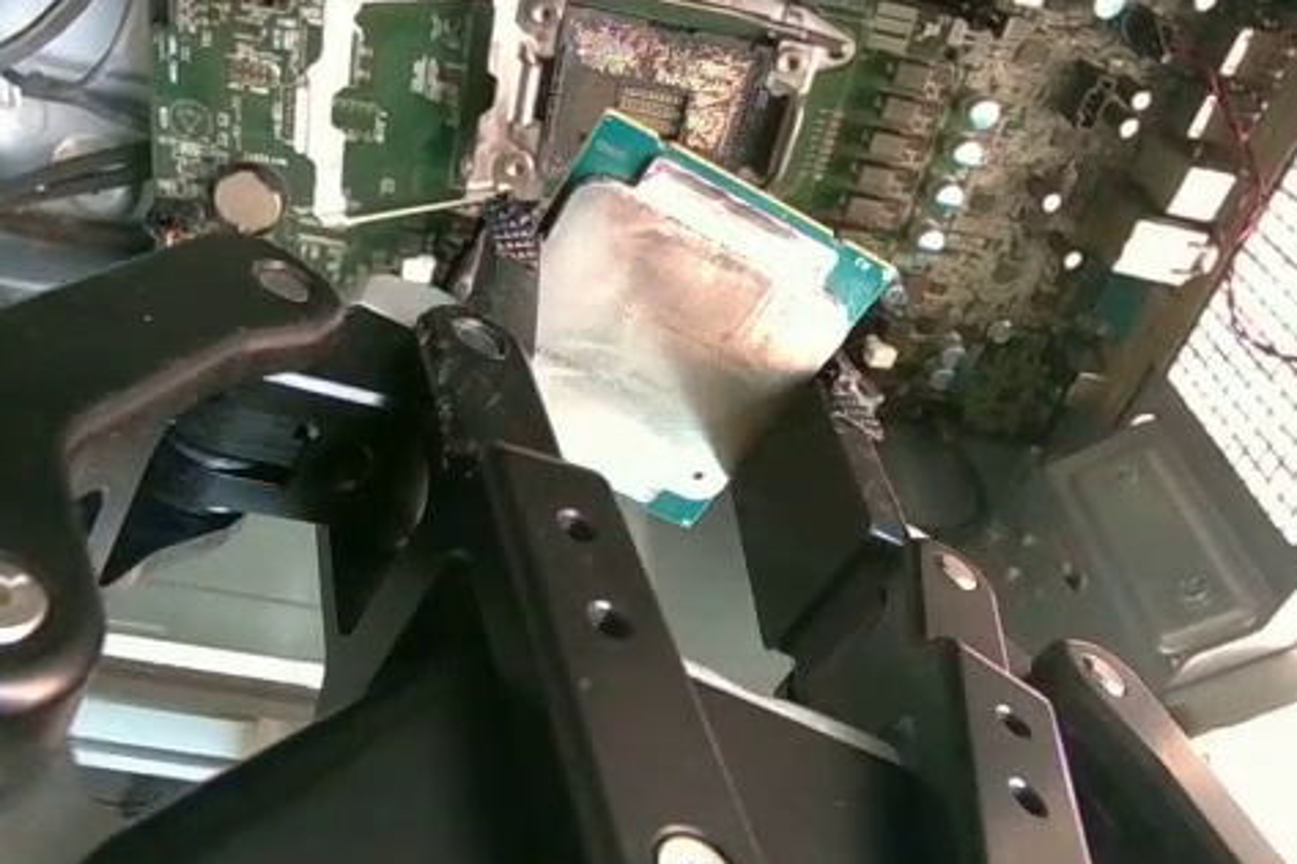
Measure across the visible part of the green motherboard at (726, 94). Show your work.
Physical size ≈ 28.2 cm
Endpoints: (157, 94), (1158, 94)
Size in pixels = 1158 - 157 = 1001 px
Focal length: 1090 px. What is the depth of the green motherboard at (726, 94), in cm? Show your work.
Depth = focal length × physical size / size in pixels = 1090 × 28.2 / 1001 = 30.7 cm
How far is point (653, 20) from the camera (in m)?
0.298
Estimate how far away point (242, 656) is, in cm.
23.5
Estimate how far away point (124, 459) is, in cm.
8.4
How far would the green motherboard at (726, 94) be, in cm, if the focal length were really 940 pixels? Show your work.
Depth = focal length × physical size / size in pixels = 940 × 28.2 / 1001 = 26.5 cm
